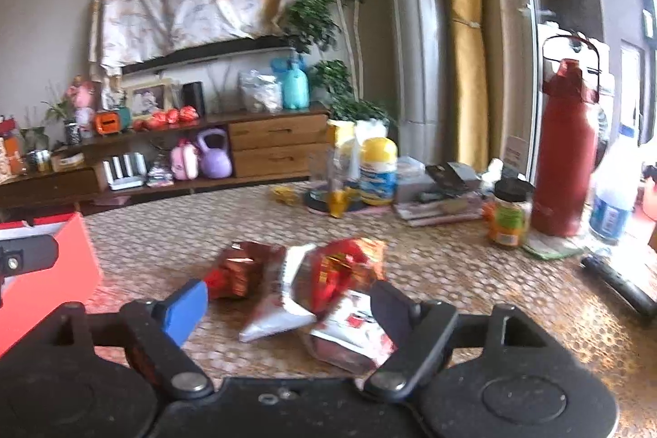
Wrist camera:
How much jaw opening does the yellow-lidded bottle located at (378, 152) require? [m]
Around 0.059 metres
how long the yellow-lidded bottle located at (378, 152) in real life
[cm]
Around 11.1 centimetres
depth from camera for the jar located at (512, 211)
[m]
Around 0.371 metres
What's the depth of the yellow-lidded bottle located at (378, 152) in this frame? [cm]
Around 51.6 centimetres
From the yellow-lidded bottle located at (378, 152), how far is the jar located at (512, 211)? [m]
Around 0.227 metres
